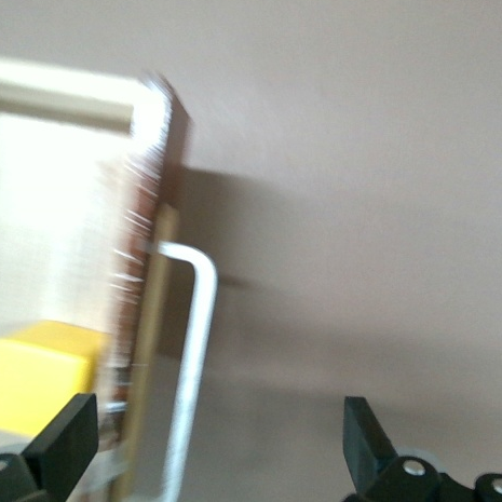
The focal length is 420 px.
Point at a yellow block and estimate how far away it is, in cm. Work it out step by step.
Pixel: (35, 375)
Endpoints: (25, 435), (51, 320)
Apparent size = √((51 − 25)² + (435 − 320)²) = 118 px
True size ≈ 6.7 cm
Distance = focal length × true size ÷ apparent size = 420 × 6.7 ÷ 118 = 23.8 cm
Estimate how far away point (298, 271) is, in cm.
38.3
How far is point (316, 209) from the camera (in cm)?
37.8
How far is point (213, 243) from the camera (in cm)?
38.7
